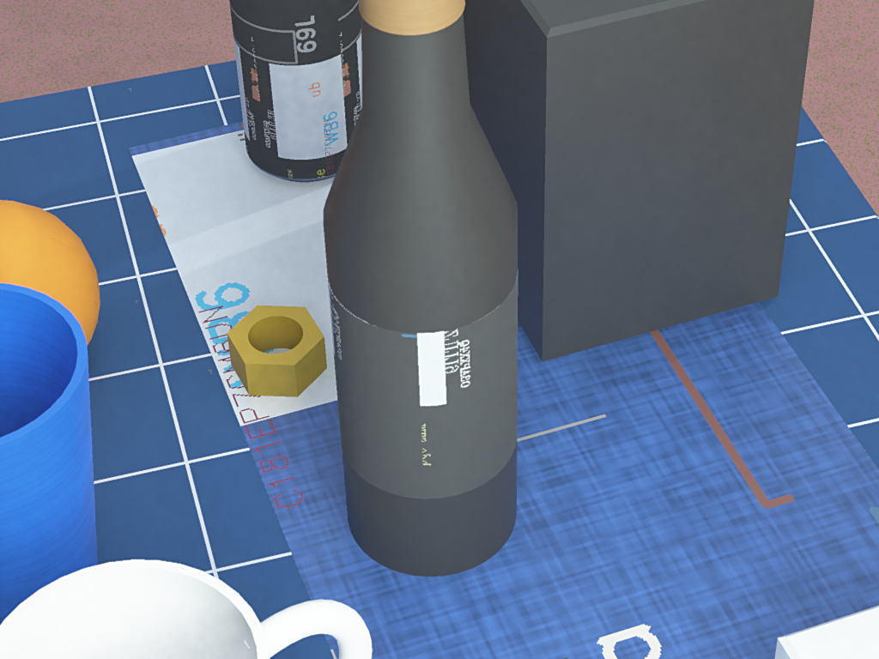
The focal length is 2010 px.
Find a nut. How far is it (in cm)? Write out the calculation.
Location: (275, 335)
Edges: (276, 305), (276, 396)
Size in pixels = 396 - 305 = 91 px
True size ~ 3.6 cm
Depth = focal length * true size / size in pixels = 2010 * 3.6 / 91 = 79.5 cm
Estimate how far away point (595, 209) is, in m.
0.722
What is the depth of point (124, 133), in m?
0.878
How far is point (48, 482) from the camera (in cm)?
62.1
